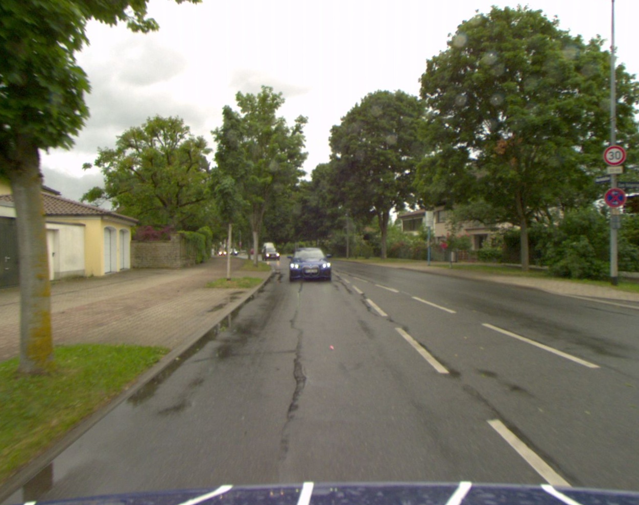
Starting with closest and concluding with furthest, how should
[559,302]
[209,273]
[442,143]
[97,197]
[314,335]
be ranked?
1. [314,335]
2. [559,302]
3. [442,143]
4. [209,273]
5. [97,197]

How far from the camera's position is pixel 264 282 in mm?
20185

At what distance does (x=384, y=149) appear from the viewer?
128ft

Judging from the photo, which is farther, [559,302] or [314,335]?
[559,302]

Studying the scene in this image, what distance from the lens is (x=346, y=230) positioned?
54.2 meters

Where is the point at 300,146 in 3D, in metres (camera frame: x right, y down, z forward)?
(-1.21, -6.39, 27.93)

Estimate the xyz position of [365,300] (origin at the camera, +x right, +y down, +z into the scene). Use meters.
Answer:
(1.31, 1.38, 13.44)

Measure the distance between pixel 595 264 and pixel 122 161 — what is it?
26.4 metres

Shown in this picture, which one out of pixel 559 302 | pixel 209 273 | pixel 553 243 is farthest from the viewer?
pixel 209 273

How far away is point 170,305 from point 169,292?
9.27 feet

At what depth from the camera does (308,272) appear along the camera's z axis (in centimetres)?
1977

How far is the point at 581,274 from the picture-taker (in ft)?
52.6

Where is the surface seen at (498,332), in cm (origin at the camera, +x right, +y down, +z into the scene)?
(317, 141, 836)

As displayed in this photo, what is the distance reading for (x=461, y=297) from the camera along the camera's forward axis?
13515 mm

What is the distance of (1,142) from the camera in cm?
451

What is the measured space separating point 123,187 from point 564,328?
3180cm

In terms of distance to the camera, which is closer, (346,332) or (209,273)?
(346,332)

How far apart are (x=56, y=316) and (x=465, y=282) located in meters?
14.1

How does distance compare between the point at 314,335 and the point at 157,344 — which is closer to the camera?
the point at 157,344

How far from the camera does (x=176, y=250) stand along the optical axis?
27341mm

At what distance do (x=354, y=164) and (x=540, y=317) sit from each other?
28539 millimetres

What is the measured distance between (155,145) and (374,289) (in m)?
25.1

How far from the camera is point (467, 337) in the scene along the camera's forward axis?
8.00m
